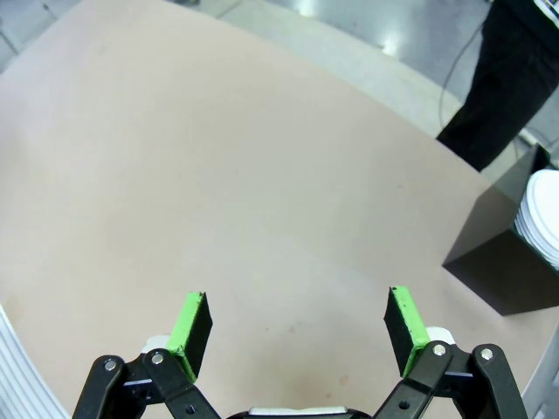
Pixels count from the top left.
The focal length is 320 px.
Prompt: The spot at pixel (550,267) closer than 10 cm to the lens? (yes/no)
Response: no

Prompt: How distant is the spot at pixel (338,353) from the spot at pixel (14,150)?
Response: 62.5 cm

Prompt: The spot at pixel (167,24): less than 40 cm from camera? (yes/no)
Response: no

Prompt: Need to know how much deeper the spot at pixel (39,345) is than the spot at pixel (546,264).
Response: 12.9 cm

